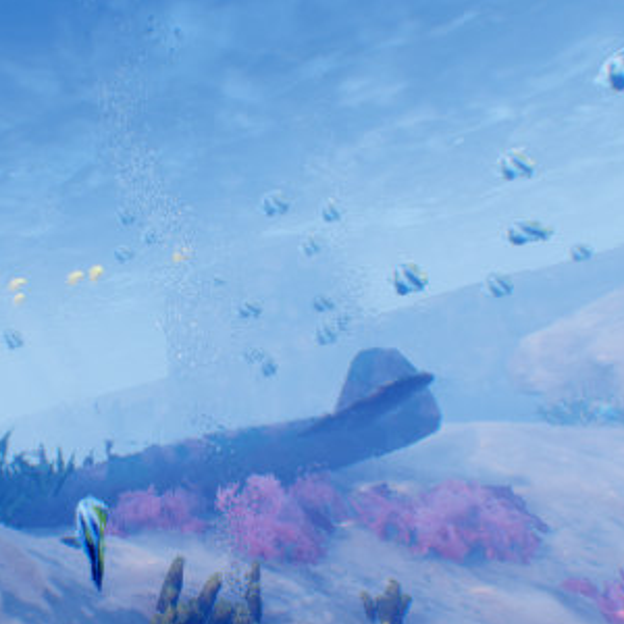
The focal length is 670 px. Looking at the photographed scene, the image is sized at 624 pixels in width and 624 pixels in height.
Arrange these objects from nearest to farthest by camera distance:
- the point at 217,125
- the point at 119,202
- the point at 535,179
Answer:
the point at 217,125 < the point at 119,202 < the point at 535,179

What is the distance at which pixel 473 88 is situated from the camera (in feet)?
80.6

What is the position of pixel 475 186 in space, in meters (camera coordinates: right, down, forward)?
(8.52, -6.99, 39.09)

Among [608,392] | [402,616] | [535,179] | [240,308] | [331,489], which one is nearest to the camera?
[402,616]

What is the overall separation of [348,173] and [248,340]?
29.5 feet

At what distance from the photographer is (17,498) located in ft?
26.8

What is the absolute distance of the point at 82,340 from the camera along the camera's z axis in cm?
6008

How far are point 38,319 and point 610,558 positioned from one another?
41.7m

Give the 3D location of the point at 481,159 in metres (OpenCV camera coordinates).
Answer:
(7.68, -7.35, 33.93)

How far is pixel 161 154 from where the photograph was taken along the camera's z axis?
22442mm

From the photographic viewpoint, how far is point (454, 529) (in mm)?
10530

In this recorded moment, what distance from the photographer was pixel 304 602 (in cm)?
797

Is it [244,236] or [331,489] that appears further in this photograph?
[244,236]

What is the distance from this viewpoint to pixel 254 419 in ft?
93.8

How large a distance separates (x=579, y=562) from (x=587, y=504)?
1957 millimetres

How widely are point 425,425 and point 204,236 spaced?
940 inches

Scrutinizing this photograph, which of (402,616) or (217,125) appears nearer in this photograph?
(402,616)

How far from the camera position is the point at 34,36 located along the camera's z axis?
45.5 feet

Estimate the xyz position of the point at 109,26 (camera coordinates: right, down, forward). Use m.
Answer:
(-4.65, -6.52, 14.39)

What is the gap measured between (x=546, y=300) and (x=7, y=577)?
82.9ft

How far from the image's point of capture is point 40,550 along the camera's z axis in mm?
6834

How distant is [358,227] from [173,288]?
1300cm

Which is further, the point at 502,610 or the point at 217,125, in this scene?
the point at 217,125
